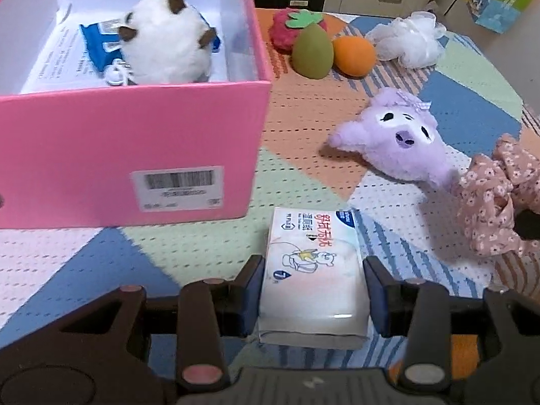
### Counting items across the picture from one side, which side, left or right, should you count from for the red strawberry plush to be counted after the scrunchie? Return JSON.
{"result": "right"}

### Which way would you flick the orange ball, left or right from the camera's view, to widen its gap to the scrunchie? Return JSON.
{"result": "left"}

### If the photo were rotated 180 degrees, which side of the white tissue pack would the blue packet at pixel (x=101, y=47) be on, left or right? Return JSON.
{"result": "right"}

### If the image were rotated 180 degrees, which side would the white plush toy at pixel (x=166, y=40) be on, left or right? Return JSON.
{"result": "right"}

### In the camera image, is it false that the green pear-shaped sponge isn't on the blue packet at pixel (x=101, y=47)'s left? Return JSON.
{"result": "no"}

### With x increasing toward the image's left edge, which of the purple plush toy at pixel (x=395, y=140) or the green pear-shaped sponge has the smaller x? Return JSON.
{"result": "the purple plush toy"}

